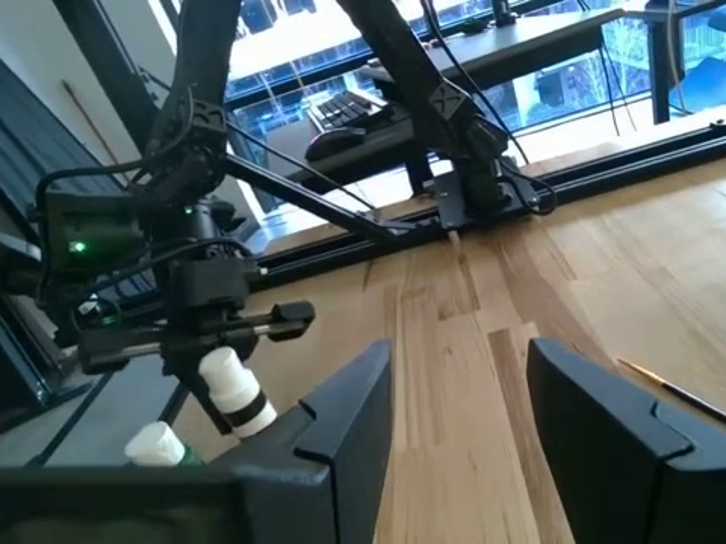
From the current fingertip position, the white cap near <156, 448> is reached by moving 6.7 inches left, 5.7 inches down and 5.5 inches forward.
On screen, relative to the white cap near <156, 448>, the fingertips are higher.
